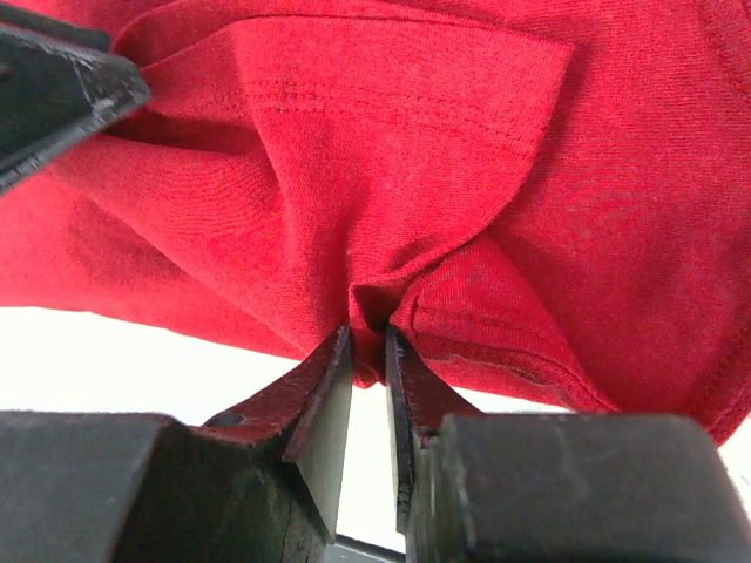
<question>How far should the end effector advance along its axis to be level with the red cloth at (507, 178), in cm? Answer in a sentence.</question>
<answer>The fingertips would come level with the red cloth at (507, 178) after a forward move of 1.3 centimeters.</answer>
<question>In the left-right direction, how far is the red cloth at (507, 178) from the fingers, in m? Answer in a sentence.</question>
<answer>With respect to the gripper tips, the lateral displacement of the red cloth at (507, 178) is 0.036 meters right.</answer>
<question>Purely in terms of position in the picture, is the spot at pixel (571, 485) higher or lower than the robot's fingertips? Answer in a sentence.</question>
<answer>The spot at pixel (571, 485) is lower in the picture.</answer>
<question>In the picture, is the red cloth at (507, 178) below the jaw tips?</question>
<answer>No.</answer>
